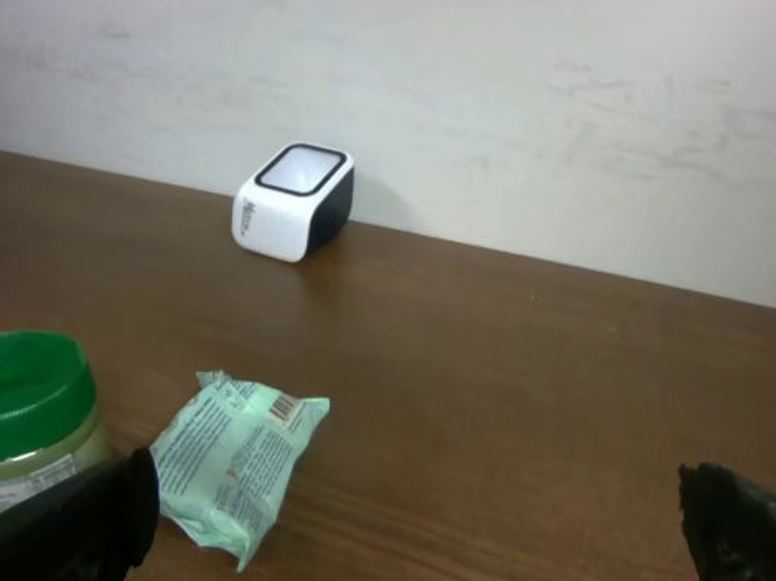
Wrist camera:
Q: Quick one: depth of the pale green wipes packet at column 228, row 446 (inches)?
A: 10.7 inches.
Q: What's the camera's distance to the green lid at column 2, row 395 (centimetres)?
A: 20.7 centimetres.
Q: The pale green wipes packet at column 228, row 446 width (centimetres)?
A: 6.6 centimetres.
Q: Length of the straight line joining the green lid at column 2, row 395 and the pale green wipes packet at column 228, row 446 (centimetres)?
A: 10.1 centimetres.
